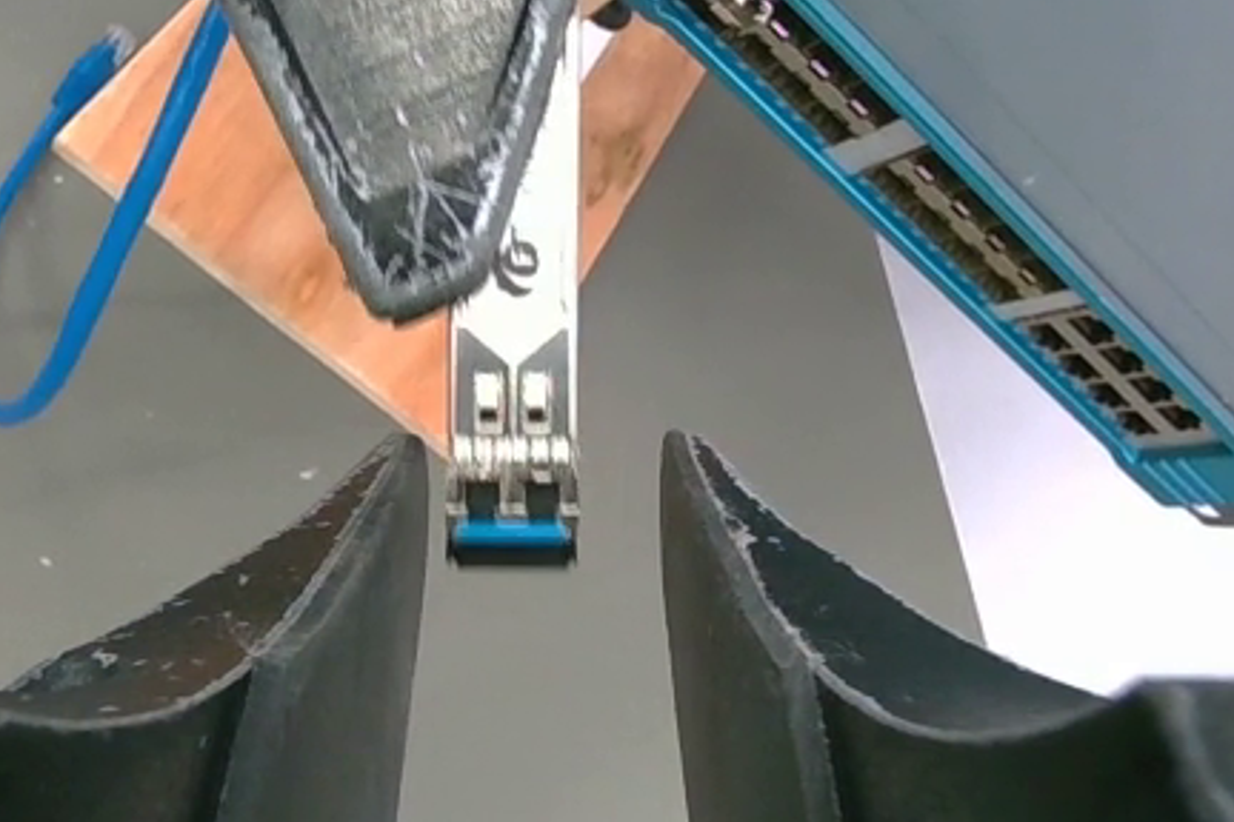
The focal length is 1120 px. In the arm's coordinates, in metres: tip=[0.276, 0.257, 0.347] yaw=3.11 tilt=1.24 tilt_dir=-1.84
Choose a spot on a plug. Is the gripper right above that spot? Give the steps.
Plug: at (515, 383)
Spot straight below the gripper: (31, 574)
Offset right in the picture ~ -0.022 m (measured in the arm's xy plane; from this camera angle, the point appears right of the landing spot)
Offset up in the picture ~ 0.002 m
Picture right, in the arm's axes = (cos(yaw), sin(yaw)) = (cos(3.11), sin(3.11)) = (-1.000, 0.032)
Picture up, in the arm's axes = (-sin(yaw), cos(yaw)) = (-0.032, -1.000)
Move = offset right * picture right + offset up * picture up = -0.022 * (-1.000, 0.032) + 0.002 * (-0.032, -1.000) = (0.022, -0.003) m
Goal = tip + move = (0.276, 0.257) + (0.022, -0.003) = (0.298, 0.254) m
Distance to move = sqrt(0.022**2 + (-0.003)**2) = 0.022 m
Lined up (within 0.02 m)? 0.022 >= 0.02, so no
